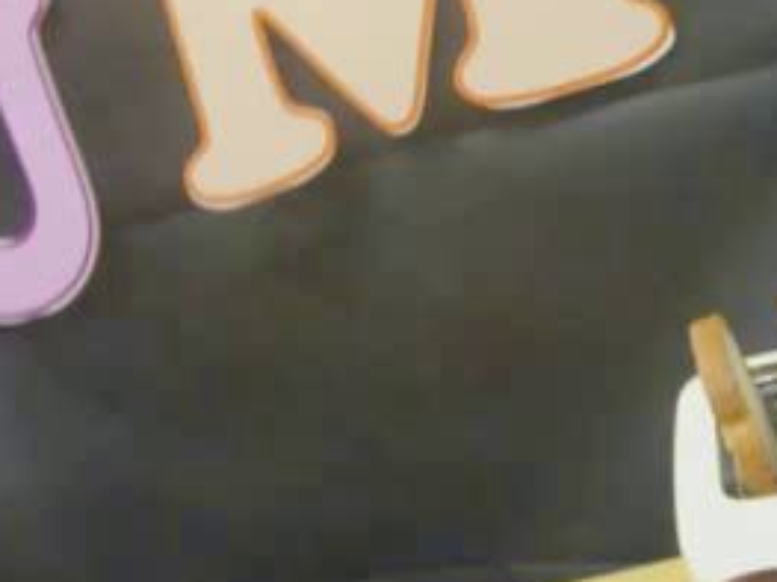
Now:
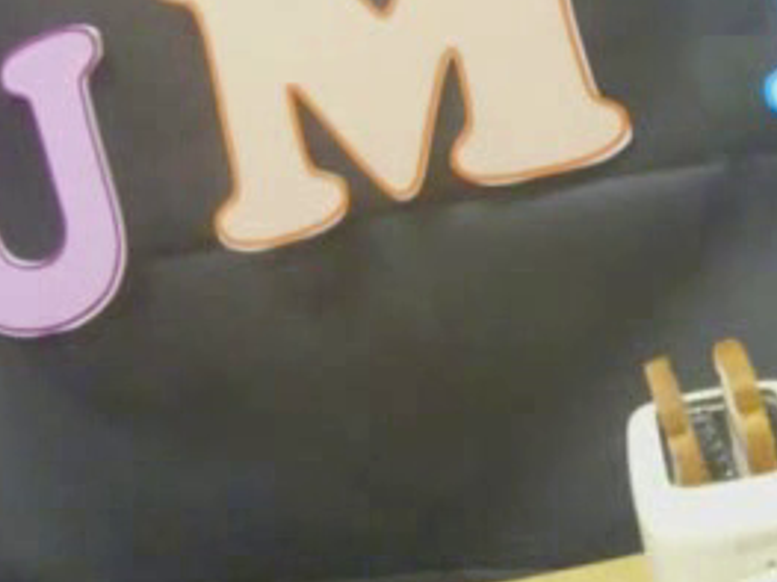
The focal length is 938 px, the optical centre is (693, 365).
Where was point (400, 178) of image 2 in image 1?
[395, 108]
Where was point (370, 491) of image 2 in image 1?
[398, 479]
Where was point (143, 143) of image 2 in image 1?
[103, 93]
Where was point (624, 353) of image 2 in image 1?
[687, 303]
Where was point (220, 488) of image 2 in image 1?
[230, 481]
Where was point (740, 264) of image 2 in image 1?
out of view
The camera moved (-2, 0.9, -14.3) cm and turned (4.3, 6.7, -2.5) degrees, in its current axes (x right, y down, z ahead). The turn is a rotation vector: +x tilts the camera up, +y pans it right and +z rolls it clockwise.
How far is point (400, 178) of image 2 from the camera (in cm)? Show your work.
In image 1: (395, 108)
Lens distortion: too large to triangulate
Depth by eye ≈ 71.8 cm
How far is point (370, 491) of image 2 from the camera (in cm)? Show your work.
In image 1: (398, 479)
Lens distortion: too large to triangulate
Depth by eye ≈ 77.5 cm
